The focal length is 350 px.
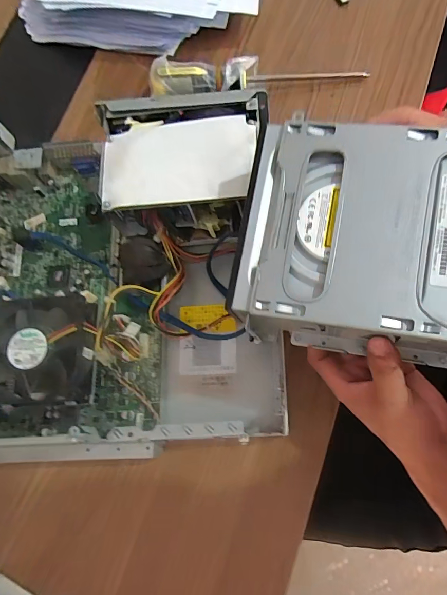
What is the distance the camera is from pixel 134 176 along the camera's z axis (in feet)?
1.132

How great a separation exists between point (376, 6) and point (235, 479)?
599 mm

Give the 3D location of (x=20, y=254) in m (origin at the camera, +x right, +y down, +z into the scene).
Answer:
(-0.218, -0.038, 0.431)

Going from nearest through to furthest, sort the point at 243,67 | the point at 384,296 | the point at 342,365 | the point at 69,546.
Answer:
the point at 384,296 → the point at 342,365 → the point at 69,546 → the point at 243,67

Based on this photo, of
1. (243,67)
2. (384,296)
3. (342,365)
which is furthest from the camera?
(243,67)

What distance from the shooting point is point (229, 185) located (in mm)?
326

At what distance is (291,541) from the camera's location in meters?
0.276

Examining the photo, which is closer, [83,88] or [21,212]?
[21,212]

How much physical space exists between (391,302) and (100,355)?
242 mm

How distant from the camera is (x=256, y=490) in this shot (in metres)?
0.296

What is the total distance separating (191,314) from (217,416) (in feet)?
0.364

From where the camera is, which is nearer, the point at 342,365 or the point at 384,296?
the point at 384,296

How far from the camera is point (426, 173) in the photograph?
9.26 inches

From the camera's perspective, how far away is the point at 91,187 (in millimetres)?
447

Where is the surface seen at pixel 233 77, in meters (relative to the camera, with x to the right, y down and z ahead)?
(0.019, -0.242, 0.446)

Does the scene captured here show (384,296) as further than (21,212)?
No

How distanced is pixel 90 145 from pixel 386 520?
0.582 m

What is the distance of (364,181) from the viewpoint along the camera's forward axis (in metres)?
0.245

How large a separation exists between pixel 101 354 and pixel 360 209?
0.241m

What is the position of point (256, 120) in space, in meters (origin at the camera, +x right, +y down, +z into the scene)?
(0.036, -0.154, 0.347)

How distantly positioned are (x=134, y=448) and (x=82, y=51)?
513 millimetres

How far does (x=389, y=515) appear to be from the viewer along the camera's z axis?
1.319 feet

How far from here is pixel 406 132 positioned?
0.247 meters
